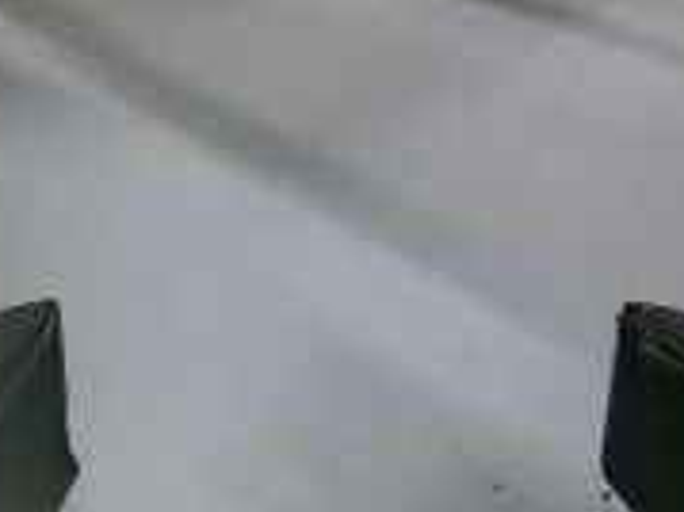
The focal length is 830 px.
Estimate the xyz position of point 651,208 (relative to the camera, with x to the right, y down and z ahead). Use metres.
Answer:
(0.059, -0.009, 0.167)

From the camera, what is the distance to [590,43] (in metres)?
0.19

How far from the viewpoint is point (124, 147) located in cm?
20.4

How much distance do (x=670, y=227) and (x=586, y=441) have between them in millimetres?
47

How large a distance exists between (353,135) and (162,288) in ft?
0.18

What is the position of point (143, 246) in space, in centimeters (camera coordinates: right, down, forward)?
(-4.5, -0.2, 18.5)

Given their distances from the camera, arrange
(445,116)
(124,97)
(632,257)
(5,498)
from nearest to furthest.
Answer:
(5,498) → (632,257) → (445,116) → (124,97)

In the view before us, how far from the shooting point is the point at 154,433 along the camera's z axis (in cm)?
15.9

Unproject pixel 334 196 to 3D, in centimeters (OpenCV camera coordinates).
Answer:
(-0.2, -1.3, 18.3)

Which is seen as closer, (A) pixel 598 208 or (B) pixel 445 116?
(A) pixel 598 208

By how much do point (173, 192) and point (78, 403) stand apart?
55 mm

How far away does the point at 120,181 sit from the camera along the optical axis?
198mm

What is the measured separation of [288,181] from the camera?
0.616ft

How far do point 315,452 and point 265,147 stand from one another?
0.08 m

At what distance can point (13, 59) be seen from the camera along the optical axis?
9.17 inches

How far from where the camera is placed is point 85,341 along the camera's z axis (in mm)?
174

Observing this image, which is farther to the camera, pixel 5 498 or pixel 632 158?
pixel 632 158

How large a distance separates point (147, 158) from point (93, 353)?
5.3cm

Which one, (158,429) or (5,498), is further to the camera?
(158,429)

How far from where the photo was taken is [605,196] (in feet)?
0.56

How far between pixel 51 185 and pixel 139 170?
0.077 ft

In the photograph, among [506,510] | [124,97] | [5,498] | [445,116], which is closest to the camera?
[5,498]

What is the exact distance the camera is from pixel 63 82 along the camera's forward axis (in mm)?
223
